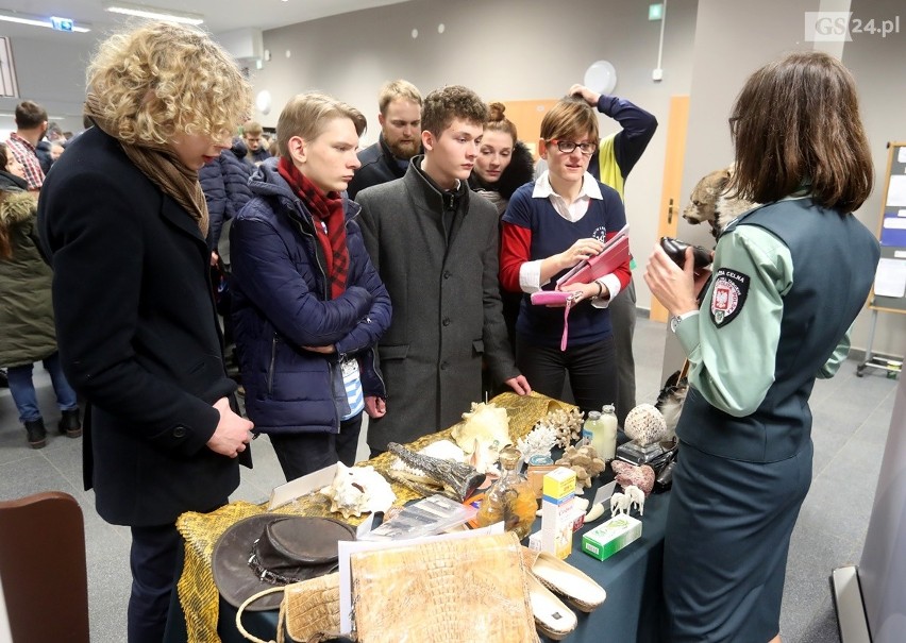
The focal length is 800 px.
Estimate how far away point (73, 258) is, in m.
1.625
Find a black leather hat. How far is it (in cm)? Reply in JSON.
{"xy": [274, 555], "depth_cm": 166.1}
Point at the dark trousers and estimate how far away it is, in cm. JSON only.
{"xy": [624, 348], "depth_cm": 341.9}
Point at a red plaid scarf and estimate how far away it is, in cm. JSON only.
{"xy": [323, 223], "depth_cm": 222.8}
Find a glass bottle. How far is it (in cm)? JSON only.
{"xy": [509, 497], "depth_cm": 182.1}
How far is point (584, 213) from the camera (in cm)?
279.3
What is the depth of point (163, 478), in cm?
185.5
